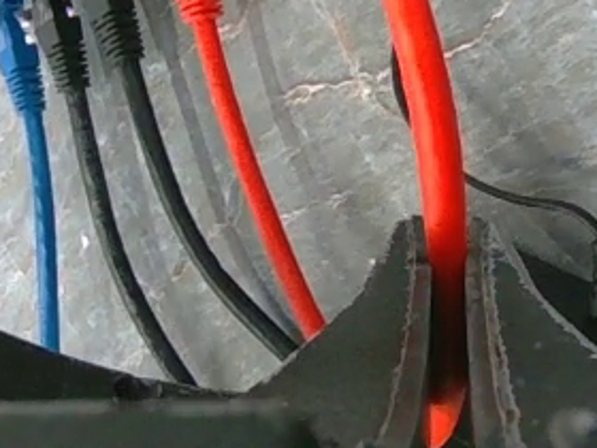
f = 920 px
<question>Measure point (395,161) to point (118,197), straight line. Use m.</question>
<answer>0.126 meters</answer>
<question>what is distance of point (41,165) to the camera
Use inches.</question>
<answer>12.7 inches</answer>
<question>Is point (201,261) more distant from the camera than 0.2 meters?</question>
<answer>yep</answer>
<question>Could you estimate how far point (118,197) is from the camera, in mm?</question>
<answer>316 millimeters</answer>
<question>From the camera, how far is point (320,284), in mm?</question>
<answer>250 millimeters</answer>
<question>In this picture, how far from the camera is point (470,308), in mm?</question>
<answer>106 millimeters</answer>
